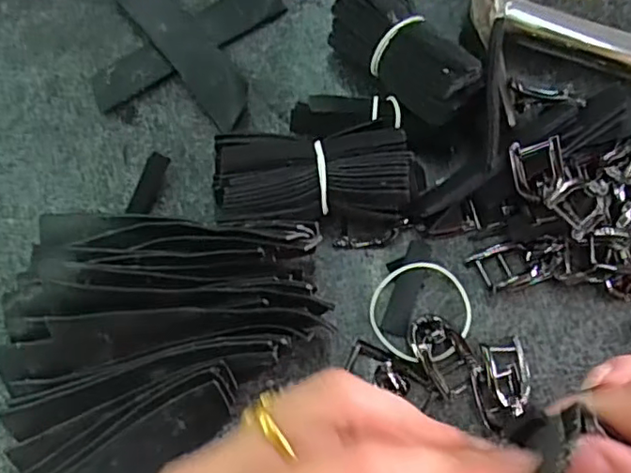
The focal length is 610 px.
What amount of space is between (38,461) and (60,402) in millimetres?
25

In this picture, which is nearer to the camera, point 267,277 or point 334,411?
point 334,411

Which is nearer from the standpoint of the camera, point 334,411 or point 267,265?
point 334,411

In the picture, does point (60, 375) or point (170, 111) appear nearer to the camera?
point (60, 375)

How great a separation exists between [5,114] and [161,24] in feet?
0.320

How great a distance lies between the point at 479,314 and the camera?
28.4 centimetres

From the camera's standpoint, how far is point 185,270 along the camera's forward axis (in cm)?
26.5

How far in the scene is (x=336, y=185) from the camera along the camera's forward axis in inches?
10.90

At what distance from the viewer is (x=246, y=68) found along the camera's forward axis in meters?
0.336

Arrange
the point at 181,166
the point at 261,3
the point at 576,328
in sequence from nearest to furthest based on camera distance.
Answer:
the point at 576,328 → the point at 181,166 → the point at 261,3

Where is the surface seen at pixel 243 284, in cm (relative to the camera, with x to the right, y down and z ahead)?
(-3.0, 2.0, 25.8)

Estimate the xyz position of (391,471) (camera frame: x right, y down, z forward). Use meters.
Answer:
(0.017, 0.052, 0.134)

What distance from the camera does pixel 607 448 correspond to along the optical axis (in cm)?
15.3

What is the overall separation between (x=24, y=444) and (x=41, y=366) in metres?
0.033

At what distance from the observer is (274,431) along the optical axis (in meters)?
0.146

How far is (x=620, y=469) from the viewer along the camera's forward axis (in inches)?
5.94

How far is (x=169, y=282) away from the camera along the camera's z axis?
0.261 meters

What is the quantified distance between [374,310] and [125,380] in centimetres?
11.5

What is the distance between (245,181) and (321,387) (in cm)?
14.4

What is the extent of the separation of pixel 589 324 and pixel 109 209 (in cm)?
23.9

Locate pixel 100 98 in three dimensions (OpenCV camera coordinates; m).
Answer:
(-0.117, -0.075, 0.329)

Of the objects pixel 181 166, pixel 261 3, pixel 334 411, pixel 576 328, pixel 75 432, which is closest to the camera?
pixel 334 411

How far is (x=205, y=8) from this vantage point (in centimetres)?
34.9
